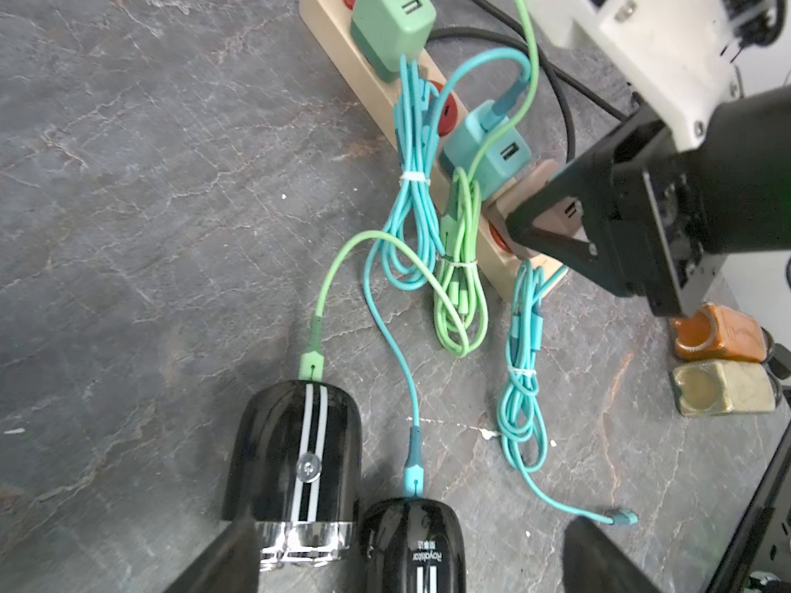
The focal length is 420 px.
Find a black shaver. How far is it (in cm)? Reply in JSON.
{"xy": [294, 463], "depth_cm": 17.2}
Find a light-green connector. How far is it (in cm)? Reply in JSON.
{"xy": [394, 11], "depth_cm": 21.8}
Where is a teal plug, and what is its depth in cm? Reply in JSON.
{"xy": [507, 155], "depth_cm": 23.4}
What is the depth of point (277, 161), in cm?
24.6
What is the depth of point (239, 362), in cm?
20.4
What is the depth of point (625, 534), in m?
0.298
